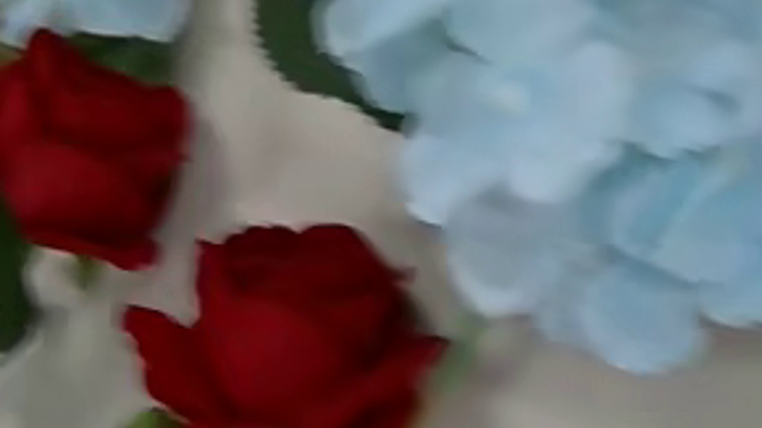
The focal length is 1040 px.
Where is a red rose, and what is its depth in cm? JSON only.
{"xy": [69, 150], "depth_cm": 35.4}
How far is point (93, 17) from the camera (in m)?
0.389
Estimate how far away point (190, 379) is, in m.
0.286
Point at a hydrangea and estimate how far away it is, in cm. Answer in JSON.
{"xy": [587, 98], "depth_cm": 20.1}
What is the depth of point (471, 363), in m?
0.313
